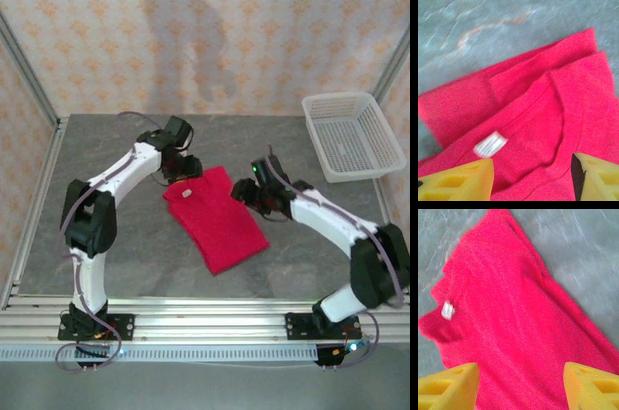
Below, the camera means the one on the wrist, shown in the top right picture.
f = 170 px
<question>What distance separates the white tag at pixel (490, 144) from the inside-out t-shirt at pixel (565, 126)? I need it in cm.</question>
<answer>~8.0 cm.</answer>
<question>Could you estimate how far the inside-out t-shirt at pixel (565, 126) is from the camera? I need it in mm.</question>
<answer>~177 mm.</answer>
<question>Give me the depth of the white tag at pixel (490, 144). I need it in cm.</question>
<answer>~15.1 cm.</answer>
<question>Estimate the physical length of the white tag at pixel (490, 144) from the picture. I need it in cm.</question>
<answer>~2.8 cm.</answer>
